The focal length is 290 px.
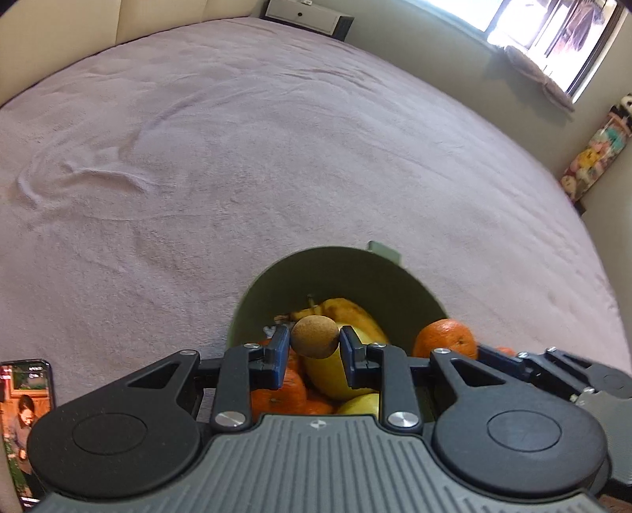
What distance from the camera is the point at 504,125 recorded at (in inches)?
68.17

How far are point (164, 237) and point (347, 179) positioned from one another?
10.99 inches

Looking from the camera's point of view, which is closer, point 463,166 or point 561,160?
point 463,166

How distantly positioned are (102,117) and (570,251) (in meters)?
1.215

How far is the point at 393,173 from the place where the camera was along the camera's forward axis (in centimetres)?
49.8

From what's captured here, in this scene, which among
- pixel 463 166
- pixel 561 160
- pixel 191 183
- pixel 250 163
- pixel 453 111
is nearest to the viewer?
pixel 191 183

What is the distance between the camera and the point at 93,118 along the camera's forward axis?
1.116 feet

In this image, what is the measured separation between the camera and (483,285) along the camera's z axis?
1.322 feet

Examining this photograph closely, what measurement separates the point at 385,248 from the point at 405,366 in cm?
17.9

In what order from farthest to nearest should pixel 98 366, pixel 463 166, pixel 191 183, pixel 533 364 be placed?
pixel 463 166 → pixel 191 183 → pixel 98 366 → pixel 533 364

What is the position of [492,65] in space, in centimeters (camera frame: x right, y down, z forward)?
(123.6, -141.2, 144.8)

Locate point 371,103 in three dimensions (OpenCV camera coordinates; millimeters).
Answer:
(142, -425, 688)

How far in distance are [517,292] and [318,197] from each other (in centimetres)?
37.3

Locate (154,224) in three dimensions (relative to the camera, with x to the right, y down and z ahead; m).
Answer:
(-0.175, -0.043, 0.278)

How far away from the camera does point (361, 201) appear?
1.363ft

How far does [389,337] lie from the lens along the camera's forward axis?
0.277 metres

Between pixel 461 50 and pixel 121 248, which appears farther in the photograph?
pixel 461 50

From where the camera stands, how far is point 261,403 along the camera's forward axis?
0.555 feet

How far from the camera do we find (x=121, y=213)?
0.886ft

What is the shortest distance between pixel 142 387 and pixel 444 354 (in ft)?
0.329

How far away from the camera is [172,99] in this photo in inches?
16.90

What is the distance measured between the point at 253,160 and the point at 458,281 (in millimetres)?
337

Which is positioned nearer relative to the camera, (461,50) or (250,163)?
(250,163)
